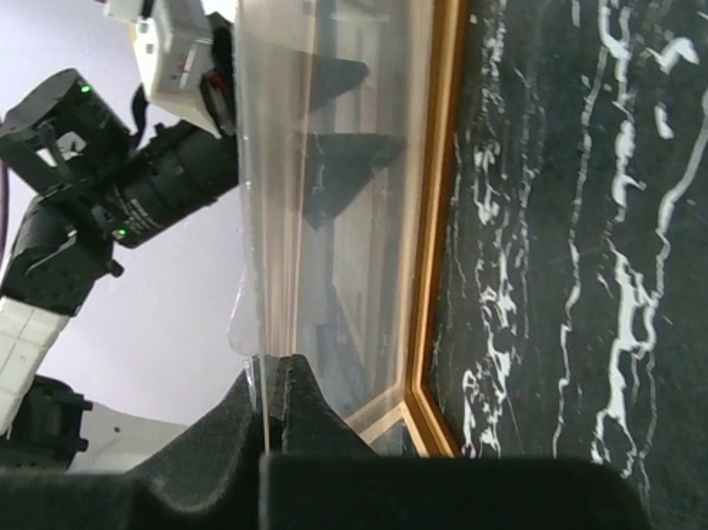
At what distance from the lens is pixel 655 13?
0.678 ft

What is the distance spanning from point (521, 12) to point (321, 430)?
258 mm

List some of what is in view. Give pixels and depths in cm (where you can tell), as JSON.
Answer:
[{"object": "frame rail", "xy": [442, 200], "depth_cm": 39.9}, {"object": "pane", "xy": [332, 157]}]

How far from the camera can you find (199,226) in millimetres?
948

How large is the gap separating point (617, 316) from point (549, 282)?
0.05 meters

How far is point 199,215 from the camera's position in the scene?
0.94m

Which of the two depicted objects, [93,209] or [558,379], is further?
[93,209]

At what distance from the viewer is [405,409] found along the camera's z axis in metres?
0.45

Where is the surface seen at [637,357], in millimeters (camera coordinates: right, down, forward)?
(100, 33, 225)

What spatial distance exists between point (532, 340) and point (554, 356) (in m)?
0.02

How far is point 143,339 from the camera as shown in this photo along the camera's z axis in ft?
3.24

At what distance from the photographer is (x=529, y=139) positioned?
0.957 feet

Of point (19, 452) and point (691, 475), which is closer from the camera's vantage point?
point (691, 475)

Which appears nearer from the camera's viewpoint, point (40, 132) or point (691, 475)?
point (691, 475)

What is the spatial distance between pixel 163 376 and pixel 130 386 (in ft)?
0.19

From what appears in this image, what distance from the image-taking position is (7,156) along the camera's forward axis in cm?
37.3

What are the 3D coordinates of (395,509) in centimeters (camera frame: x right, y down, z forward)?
(0.2, 1.3, 3.2)

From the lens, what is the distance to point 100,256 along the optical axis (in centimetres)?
43.3
